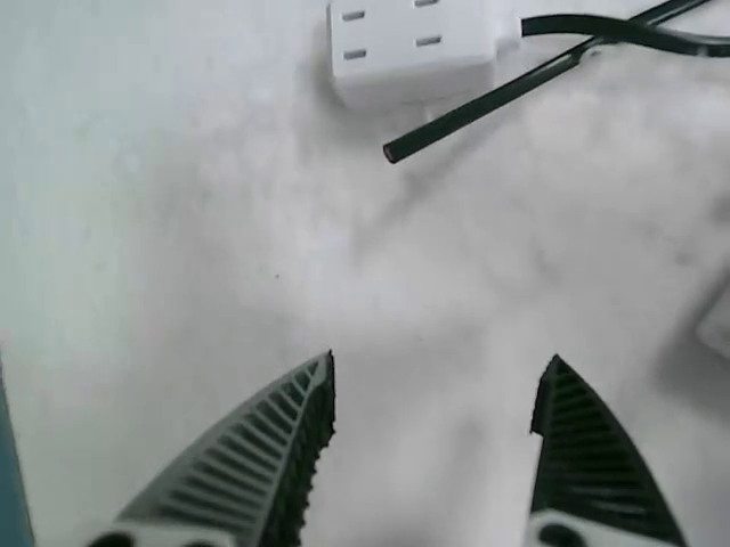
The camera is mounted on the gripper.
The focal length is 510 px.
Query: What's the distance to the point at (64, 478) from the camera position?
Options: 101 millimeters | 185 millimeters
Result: 185 millimeters
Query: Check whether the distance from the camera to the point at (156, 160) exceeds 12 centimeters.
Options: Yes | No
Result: Yes
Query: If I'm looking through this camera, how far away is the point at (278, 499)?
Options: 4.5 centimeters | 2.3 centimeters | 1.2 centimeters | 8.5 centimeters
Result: 8.5 centimeters
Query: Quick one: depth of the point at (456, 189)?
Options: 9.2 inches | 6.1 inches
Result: 6.1 inches
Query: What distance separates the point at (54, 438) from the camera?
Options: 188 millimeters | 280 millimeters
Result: 188 millimeters
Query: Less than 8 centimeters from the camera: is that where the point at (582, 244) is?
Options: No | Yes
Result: No
